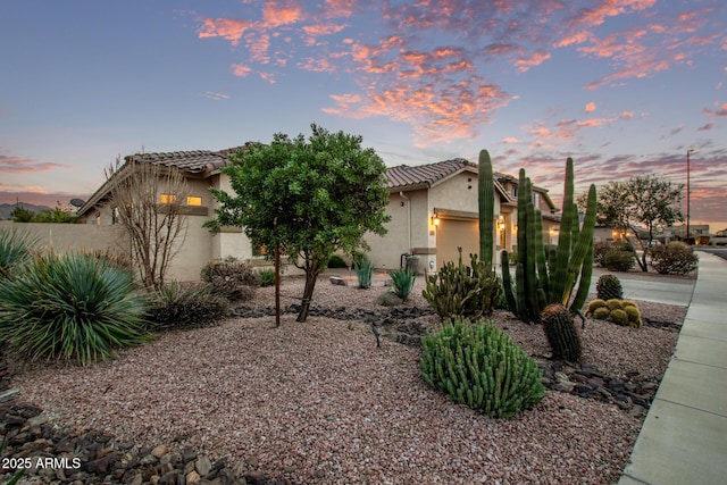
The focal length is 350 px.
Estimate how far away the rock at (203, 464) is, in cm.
244.9
